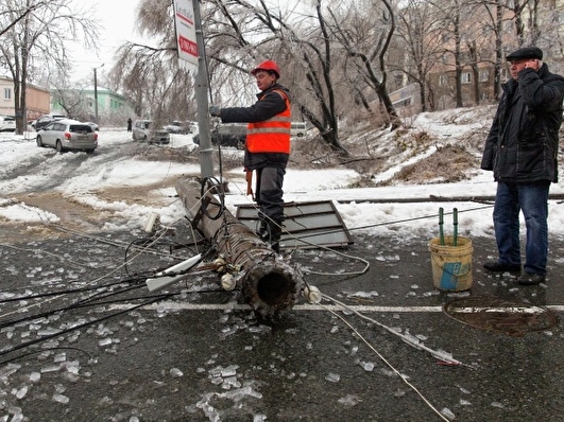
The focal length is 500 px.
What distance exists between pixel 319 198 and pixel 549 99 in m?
4.91

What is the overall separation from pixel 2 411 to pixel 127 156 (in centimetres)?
2140

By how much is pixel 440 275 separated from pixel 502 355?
1190mm

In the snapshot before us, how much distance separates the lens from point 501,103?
4.84 meters

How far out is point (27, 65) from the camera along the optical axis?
3128cm

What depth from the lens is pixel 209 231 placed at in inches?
208

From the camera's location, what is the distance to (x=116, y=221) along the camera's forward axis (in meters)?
7.65

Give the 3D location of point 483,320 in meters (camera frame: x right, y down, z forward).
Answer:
(1.51, 0.82, 3.75)

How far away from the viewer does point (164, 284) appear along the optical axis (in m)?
3.52

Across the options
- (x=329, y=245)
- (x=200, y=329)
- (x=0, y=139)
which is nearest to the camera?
(x=200, y=329)

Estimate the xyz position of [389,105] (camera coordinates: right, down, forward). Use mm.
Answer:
(4839, -4773, 22532)

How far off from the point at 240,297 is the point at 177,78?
16.1 meters

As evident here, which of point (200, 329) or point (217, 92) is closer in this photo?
point (200, 329)

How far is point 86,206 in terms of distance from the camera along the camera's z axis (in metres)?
8.98

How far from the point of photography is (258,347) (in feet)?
11.0

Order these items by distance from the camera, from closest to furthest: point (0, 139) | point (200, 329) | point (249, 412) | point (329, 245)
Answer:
point (249, 412) < point (200, 329) < point (329, 245) < point (0, 139)

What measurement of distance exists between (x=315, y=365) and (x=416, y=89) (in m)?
37.7

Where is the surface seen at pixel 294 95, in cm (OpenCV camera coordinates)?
(47, -428, 1845)

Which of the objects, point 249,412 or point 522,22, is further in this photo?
point 522,22

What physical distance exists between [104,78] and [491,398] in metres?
20.4

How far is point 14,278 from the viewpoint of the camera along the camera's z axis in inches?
190

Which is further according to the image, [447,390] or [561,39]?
[561,39]

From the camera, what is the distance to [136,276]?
4562 millimetres
